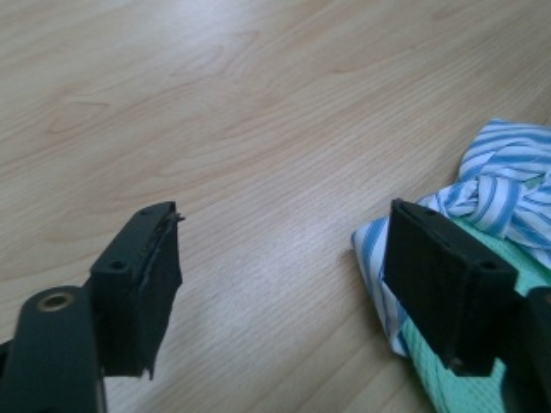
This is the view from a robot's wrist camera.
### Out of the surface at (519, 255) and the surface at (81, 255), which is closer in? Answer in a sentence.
The surface at (81, 255) is nearer the lens.

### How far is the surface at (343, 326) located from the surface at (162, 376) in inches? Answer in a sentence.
It's about 2.8 inches.

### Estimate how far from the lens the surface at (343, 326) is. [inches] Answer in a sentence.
The depth is 5.9 inches.

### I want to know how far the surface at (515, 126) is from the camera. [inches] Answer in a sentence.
Its depth is about 7.6 inches.

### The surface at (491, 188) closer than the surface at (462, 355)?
No

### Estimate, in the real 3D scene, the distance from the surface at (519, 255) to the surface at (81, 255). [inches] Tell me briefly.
approx 7.3 inches

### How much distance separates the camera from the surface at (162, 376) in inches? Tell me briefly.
Around 5.2 inches.

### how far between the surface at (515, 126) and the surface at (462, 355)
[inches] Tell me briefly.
Around 6.3 inches.

